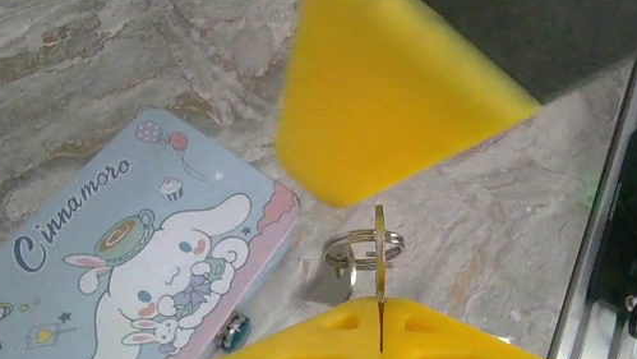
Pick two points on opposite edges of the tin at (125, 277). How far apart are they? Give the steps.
Physical span ≈ 12.8 cm
Edge pixels: (39, 210), (209, 343)
Span in pixels = √((209 - 39)² + (343 - 210)²) = 216 px
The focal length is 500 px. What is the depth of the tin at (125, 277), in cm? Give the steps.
Distance = focal length × physical span / span in pixels = 500 × 12.8 / 216 = 29.6 cm
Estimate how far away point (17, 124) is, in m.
0.39
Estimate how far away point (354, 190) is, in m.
0.07
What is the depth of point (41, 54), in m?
0.42
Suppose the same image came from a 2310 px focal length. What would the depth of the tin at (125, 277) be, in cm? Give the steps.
Distance = focal length × physical span / span in pixels = 2310 × 12.8 / 216 = 136.9 cm
